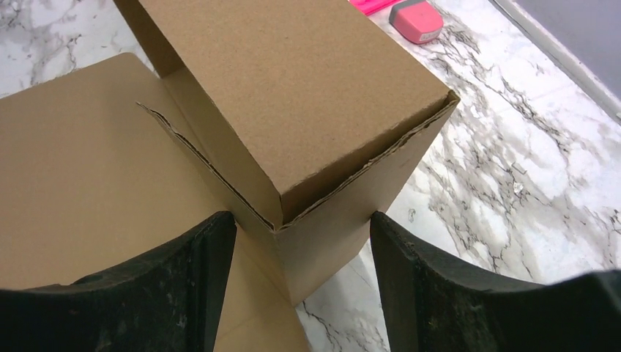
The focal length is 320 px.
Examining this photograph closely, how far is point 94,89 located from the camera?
0.318 metres

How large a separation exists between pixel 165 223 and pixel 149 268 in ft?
0.634

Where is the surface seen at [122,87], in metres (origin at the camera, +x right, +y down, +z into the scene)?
(-0.193, -0.092, 0.320)

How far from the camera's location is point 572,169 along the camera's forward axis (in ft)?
0.959

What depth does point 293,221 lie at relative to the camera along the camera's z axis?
9.2cm

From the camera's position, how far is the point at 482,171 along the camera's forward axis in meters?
0.288

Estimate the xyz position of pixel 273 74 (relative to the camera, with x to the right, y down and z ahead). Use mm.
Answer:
(-13, -33, 103)

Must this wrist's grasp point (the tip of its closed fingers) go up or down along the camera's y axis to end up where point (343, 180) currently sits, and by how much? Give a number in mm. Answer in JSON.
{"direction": "up", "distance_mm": 18}

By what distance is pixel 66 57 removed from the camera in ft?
1.105

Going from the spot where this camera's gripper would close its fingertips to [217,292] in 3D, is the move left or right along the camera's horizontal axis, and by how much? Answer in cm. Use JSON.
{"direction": "left", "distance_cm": 3.1}

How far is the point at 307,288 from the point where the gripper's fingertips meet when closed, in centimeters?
7.1

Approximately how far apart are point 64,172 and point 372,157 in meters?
0.293

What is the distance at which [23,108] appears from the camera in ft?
1.000

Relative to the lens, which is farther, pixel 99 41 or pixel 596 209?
pixel 99 41

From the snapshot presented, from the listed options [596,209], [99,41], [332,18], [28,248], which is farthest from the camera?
[99,41]

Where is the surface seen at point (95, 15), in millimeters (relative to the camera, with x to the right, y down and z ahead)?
(-255, -190, 369)

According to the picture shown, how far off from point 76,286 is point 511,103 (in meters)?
0.379

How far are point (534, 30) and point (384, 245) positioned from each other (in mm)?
415

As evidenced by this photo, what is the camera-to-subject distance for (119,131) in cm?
29.6

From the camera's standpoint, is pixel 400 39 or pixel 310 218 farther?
pixel 400 39

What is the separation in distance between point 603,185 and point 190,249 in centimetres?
35.6

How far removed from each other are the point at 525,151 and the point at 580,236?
0.086 meters

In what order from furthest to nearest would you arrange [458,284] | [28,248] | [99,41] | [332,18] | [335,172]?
[99,41] → [28,248] → [332,18] → [335,172] → [458,284]

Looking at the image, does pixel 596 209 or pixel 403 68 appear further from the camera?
pixel 596 209

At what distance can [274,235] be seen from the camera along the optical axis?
9.2cm

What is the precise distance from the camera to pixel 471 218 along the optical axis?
0.267 m

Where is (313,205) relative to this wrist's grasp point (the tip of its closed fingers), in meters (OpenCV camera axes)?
(0.005, -0.011, -0.054)
